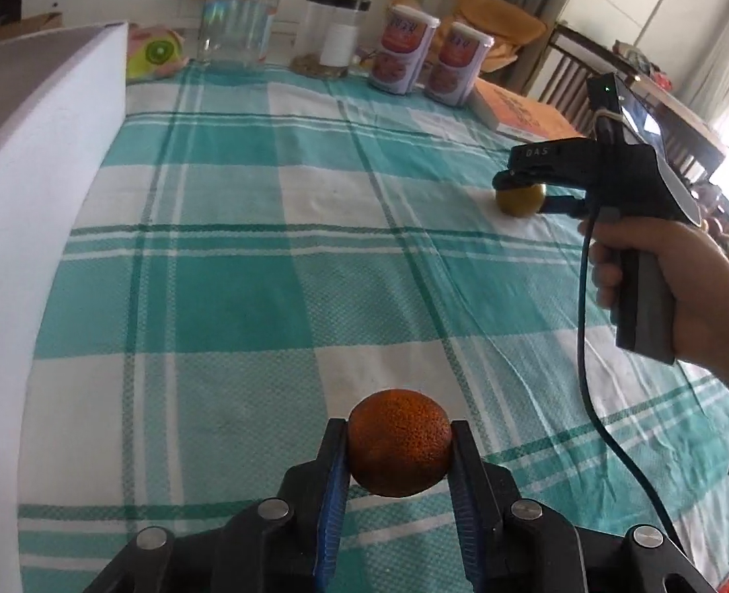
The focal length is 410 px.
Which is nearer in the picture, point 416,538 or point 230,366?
point 416,538

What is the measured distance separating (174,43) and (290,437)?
461mm

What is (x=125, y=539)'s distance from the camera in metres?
0.13

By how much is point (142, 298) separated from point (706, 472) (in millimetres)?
435

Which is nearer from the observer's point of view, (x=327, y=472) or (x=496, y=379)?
(x=327, y=472)

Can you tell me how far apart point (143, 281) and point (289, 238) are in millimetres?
99

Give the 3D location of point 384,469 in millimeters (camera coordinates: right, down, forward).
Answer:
(5, 47, 104)

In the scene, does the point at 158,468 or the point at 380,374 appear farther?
the point at 380,374

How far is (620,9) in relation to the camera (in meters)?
1.78

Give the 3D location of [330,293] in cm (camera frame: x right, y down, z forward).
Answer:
(-2.1, -0.2, 24.3)

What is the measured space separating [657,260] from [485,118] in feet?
1.29

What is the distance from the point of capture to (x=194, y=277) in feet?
0.74

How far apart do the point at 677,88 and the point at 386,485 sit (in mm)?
3807

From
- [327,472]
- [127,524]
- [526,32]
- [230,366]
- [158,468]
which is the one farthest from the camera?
[526,32]

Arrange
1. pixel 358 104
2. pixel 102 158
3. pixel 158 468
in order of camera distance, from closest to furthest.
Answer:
pixel 158 468 < pixel 102 158 < pixel 358 104

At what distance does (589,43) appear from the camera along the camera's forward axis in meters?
1.65

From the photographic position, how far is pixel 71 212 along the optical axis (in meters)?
0.22

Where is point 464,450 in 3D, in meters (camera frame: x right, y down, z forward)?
(0.027, 0.041, 0.101)

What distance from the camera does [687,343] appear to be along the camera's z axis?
0.18m

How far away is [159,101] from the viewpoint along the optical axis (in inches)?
13.87

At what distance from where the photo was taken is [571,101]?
192.2 centimetres

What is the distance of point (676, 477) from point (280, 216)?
1.161ft

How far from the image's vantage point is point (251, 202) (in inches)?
11.09
